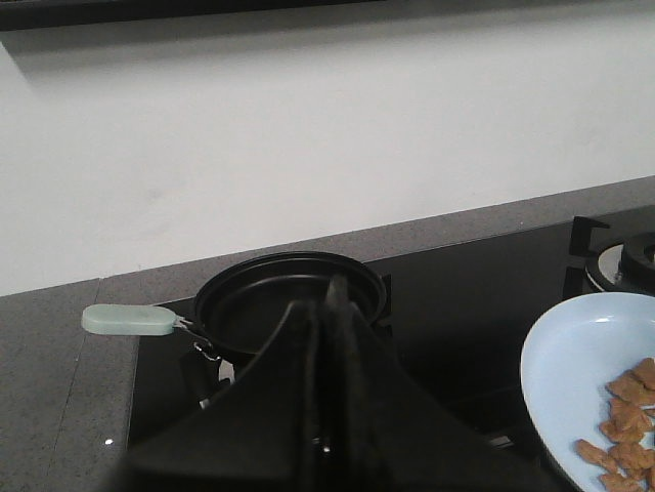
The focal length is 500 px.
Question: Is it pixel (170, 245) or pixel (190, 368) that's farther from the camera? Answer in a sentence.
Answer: Pixel (170, 245) is the more distant one.

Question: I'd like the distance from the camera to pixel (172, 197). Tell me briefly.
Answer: Depth: 64.7 cm.

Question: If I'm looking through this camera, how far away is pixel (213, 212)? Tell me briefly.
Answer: Estimated at 67.2 cm.

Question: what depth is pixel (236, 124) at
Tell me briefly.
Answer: Around 62.9 cm.

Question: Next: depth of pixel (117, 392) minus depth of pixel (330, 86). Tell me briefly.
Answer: -16.9 cm, approximately.

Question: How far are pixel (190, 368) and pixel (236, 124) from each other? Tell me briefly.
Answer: Roughly 32.7 cm.

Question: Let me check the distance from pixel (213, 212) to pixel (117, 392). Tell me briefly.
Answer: roughly 26.6 cm

